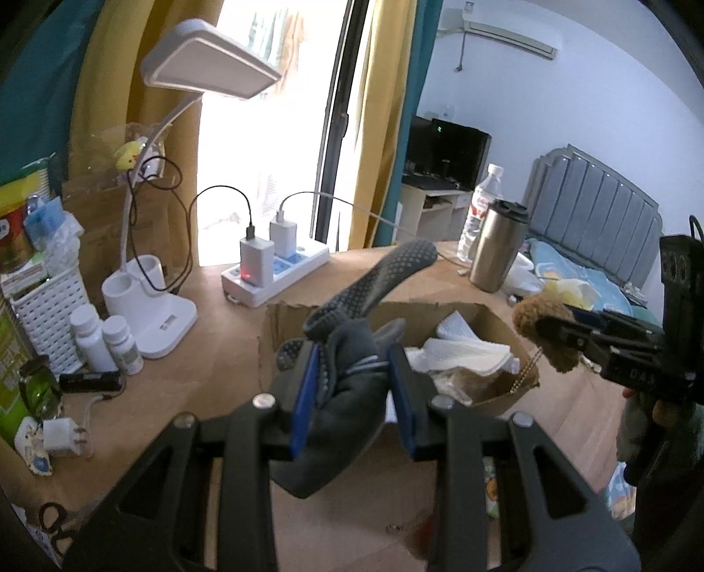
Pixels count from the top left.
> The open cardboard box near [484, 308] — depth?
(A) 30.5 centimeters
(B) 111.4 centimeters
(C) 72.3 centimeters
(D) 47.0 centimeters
(A)
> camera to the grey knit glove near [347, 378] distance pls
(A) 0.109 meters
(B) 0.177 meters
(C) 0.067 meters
(A)
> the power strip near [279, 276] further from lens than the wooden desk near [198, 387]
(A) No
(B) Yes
(B)
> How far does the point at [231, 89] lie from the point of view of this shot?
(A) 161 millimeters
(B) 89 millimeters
(A)
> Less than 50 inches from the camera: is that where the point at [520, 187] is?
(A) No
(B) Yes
(A)
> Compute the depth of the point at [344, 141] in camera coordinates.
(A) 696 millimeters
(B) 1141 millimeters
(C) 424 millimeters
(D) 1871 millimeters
(B)
